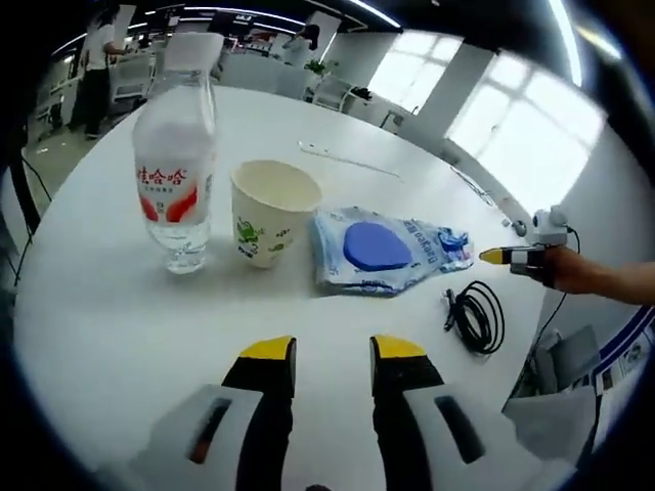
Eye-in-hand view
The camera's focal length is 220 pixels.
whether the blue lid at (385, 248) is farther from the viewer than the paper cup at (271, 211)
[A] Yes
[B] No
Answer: A
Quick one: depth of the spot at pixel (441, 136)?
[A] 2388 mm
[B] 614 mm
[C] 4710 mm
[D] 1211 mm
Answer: A
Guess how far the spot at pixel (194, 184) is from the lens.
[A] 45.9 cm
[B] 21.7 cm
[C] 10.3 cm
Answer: C
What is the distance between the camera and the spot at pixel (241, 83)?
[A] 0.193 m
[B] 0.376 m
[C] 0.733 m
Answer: C
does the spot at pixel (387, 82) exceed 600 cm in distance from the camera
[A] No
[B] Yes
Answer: A
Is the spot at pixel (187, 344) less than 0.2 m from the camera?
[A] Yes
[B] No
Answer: A
